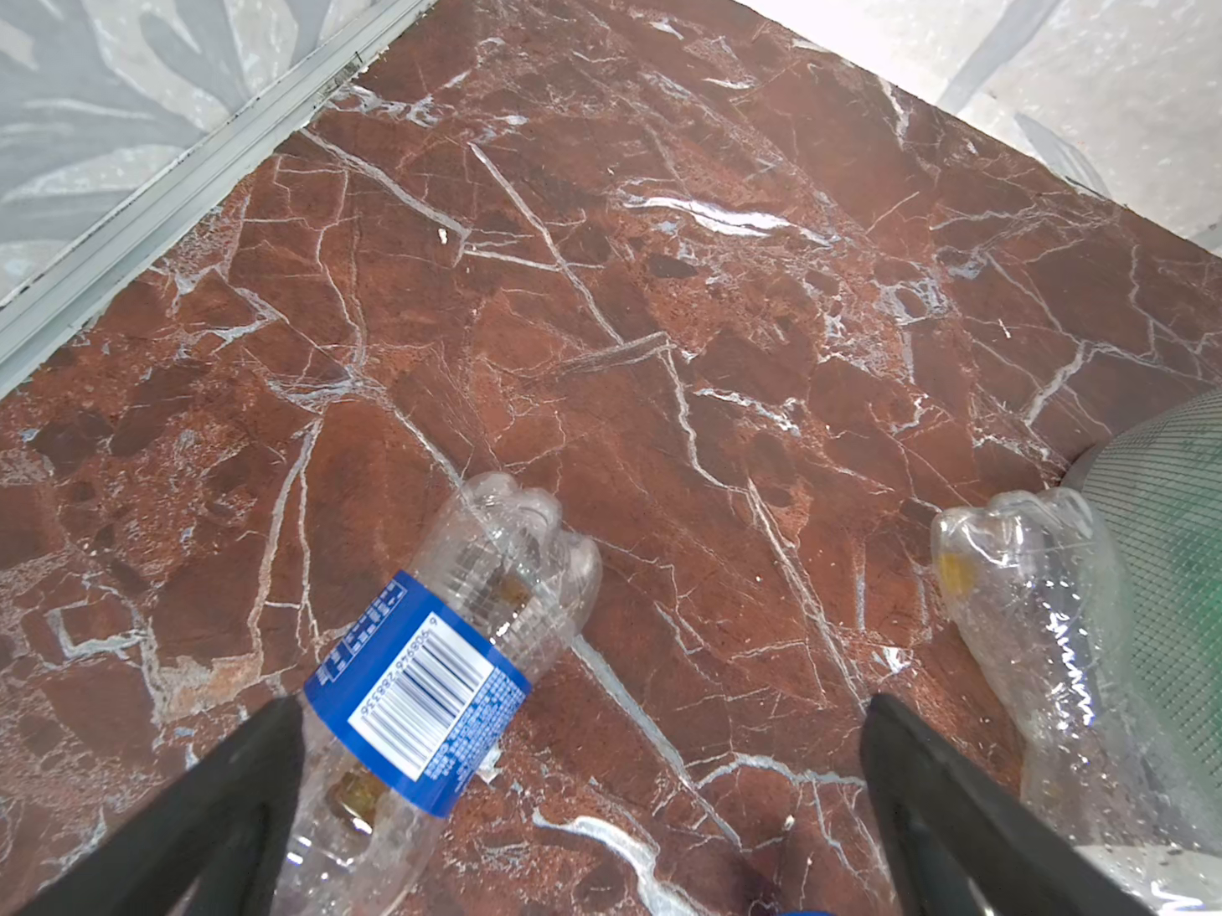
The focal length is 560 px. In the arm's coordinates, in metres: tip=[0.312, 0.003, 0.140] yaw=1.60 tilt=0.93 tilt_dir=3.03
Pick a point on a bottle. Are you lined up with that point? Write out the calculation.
Bottle: pixel (474, 620)
Going straight down, the gripper lands at: (510, 722)
Error right in the image ≈ -0.016 m
Error up in the image ≈ 0.026 m
Image right, in the arm's axes = (cos(yaw), sin(yaw)) = (cos(1.60), sin(1.60)) = (-0.029, 1.000)
Image up, in the arm's axes = (-sin(yaw), cos(yaw)) = (-1.000, -0.029)
Move = error right × image right + error up × image up = -0.016 × (-0.029, 1.000) + 0.026 × (-1.000, -0.029) = (-0.026, -0.017) m
Target = tip + move = (0.312, 0.003) + (-0.026, -0.017) = (0.286, -0.014) m
Length of the move = √((-0.026)² + (-0.017)²) = 0.031 m
Lined up (within 0.02 m)? 0.031 ≥ 0.02, so no
